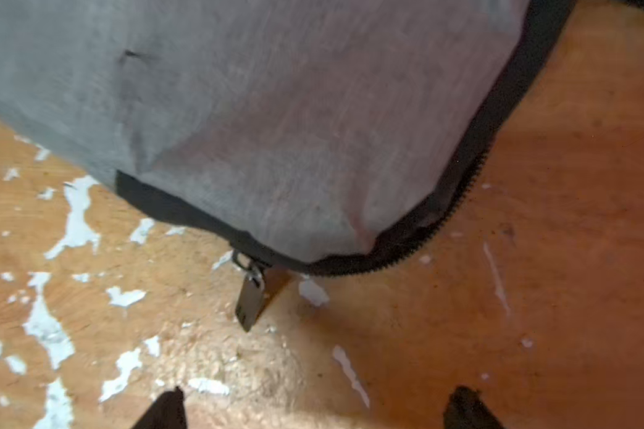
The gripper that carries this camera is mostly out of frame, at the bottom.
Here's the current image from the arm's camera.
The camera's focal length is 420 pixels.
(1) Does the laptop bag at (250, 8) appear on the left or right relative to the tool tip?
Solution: To center on the laptop bag at (250, 8), the arm must translate left.
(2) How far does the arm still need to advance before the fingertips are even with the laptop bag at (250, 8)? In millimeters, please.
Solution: Ignoring sideways offset, the laptop bag at (250, 8) is ahead of the fingertips along the gripper's axis by 36 millimeters.
